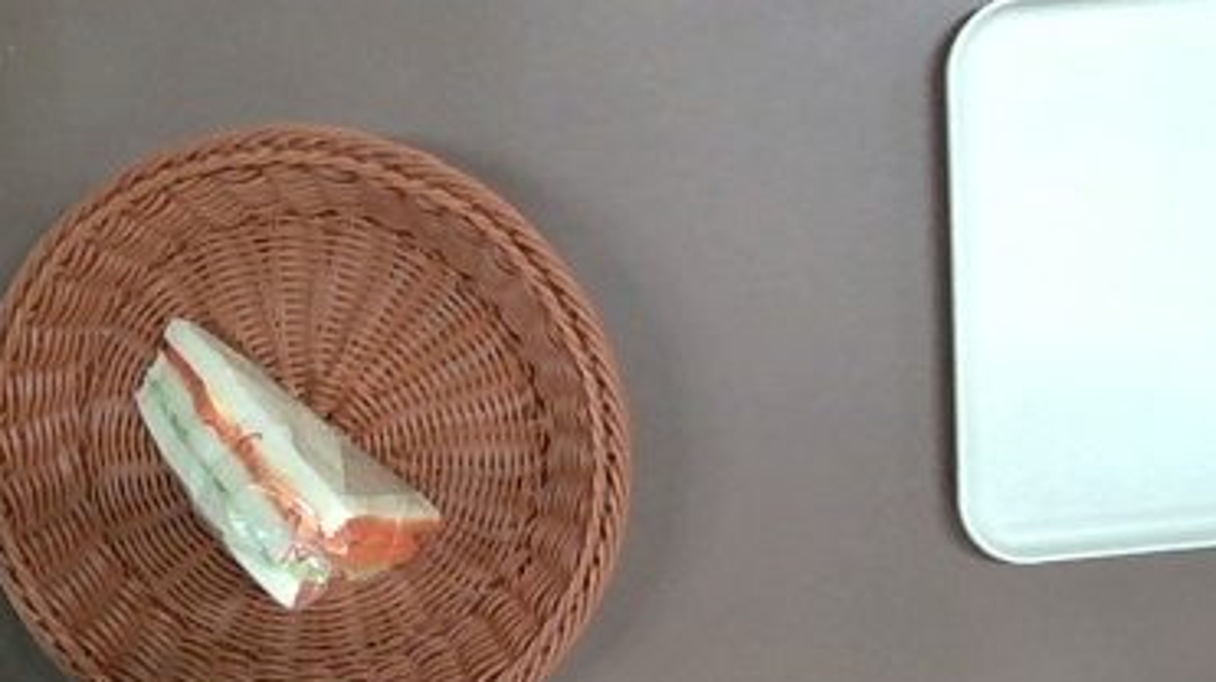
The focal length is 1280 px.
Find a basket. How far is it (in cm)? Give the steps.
Pixel: (335, 250)
Opposite edges: (72, 679), (527, 225)
Apparent size = √((527 − 72)² + (679 − 225)²) = 643 px
Physical size ≈ 29.1 cm
Distance = focal length × physical size / apparent size = 1280 × 29.1 / 643 = 57.9 cm
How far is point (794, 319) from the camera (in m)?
0.605
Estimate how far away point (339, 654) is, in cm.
62.2
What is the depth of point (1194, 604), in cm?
63.1
